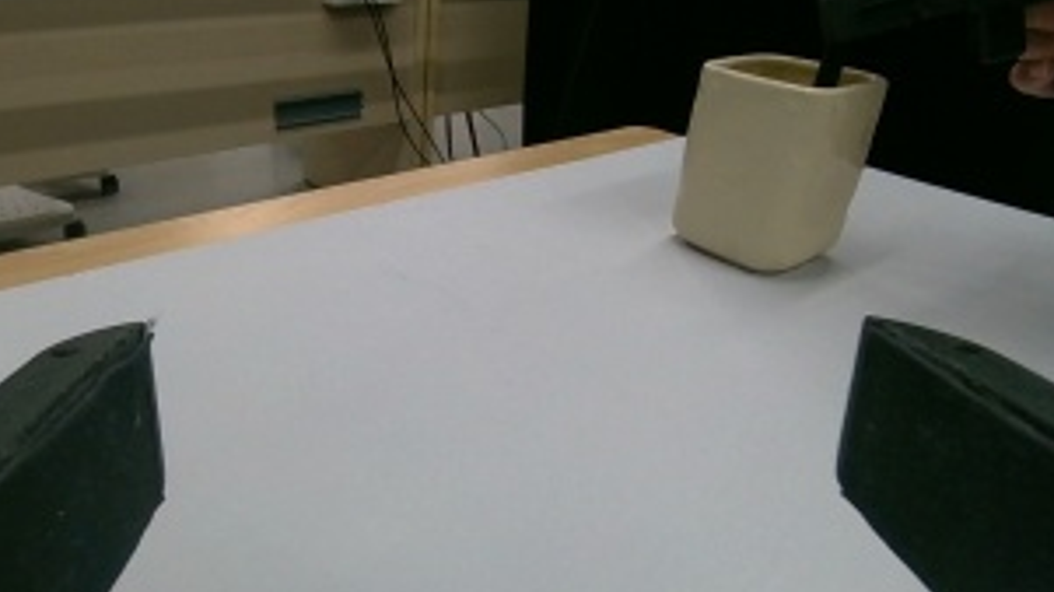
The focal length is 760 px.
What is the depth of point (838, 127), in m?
0.398
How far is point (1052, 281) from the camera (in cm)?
44.6
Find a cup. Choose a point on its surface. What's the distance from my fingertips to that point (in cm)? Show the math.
Where the fingertips would meet: pixel (485, 359), depth ≈ 11.4 cm
Cup: pixel (779, 127), depth ≈ 39.9 cm
Forward = object depth - fingertip depth = 39.9 - 11.4 = 28.5 cm
Right of the fingertips ≈ 17.9 cm
Down from the fingertips ≈ -10.3 cm
Straight-line distance = √(forward² + right² + down²) = √(28.5² + 17.9² + (-10.3)²) = 35.2 cm
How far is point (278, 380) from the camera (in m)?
0.333
